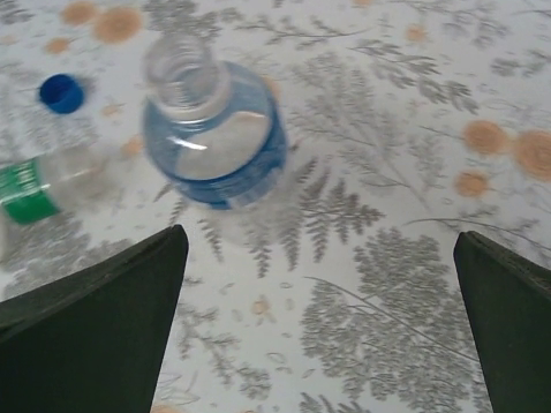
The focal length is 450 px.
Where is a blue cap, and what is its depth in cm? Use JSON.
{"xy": [63, 92], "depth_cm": 35.6}
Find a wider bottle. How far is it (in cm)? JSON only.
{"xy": [12, 201], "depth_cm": 28.0}
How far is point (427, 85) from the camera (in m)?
0.34
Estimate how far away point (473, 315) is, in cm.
13.1
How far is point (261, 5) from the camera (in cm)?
38.9
